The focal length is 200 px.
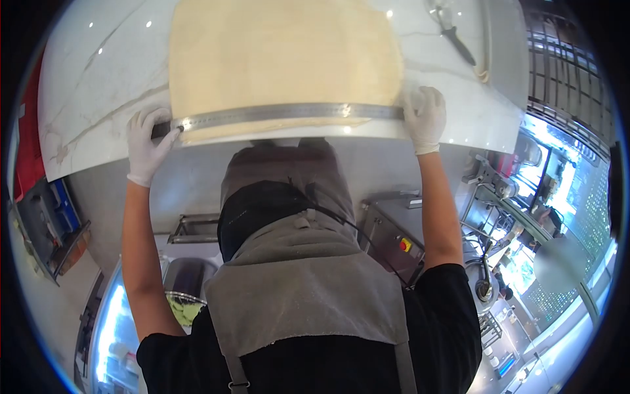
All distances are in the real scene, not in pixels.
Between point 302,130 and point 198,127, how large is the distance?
0.203 m

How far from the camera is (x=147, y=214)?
0.928 feet

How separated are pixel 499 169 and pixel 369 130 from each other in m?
2.167

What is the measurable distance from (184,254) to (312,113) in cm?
112.7

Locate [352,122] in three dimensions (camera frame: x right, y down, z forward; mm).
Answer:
(72, -140, 379)

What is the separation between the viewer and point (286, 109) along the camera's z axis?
343 millimetres

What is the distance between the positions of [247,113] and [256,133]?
4.4 centimetres

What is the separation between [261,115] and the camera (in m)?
0.341

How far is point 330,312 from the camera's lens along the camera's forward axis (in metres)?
0.168

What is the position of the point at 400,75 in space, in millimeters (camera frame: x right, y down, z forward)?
(177, -247, 343)

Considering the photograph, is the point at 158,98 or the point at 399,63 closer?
the point at 158,98

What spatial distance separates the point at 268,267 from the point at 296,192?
207 millimetres

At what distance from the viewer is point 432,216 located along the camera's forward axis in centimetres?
36.2

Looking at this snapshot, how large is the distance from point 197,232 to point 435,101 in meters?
1.676

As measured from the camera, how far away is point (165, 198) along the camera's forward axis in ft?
3.810

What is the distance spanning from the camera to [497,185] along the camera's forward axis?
1.460 metres

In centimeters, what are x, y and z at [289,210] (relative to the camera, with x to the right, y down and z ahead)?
(-5.1, 3.4, 38.2)

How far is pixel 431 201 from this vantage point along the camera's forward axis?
0.366m

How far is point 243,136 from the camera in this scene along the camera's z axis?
1.160 feet
